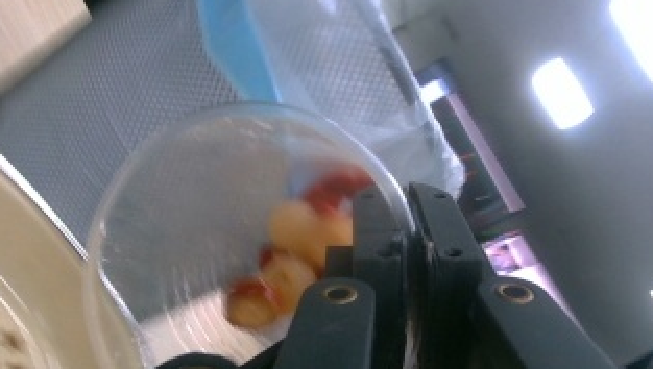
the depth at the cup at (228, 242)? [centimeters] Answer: Looks like 16.3 cm.
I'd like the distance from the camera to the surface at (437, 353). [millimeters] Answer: It's 77 mm away.
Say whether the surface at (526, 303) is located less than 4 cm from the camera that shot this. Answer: no
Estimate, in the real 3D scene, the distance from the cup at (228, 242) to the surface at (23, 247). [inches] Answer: About 2.7 in.
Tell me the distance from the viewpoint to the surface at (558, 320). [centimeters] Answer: About 6.1 cm from the camera.
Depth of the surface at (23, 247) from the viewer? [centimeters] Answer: Roughly 16.2 cm.
